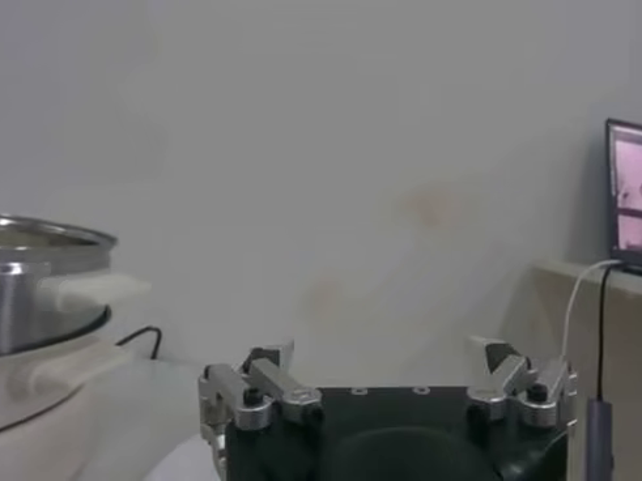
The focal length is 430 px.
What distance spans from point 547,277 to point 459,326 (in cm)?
16.4

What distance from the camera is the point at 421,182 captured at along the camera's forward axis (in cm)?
68.3

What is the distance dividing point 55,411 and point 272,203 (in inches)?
16.22

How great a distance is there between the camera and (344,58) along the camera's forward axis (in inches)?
26.90

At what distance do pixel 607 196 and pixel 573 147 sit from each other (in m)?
0.103

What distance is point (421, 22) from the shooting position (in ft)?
2.219

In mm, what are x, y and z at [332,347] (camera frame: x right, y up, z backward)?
(21, -172, -699)

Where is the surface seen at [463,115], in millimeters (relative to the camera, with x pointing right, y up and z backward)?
(229, 200, -676)

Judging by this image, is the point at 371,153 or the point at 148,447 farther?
the point at 371,153

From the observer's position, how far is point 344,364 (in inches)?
27.54

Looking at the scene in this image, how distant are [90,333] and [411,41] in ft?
1.962

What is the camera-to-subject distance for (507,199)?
0.679 metres

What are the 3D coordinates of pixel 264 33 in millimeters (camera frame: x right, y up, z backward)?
(-86, 324, -691)

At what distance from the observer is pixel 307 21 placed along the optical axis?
2.254 ft

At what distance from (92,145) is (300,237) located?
350 mm

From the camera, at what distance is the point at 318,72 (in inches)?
27.05

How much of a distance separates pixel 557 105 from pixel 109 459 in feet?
2.536

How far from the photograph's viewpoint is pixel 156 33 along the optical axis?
27.37 inches

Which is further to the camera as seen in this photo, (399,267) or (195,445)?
(399,267)

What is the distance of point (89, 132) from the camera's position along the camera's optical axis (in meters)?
0.703

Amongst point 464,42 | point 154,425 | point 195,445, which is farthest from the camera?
point 464,42

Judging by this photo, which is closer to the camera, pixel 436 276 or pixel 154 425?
pixel 154 425

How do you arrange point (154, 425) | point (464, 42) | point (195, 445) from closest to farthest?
point (195, 445), point (154, 425), point (464, 42)
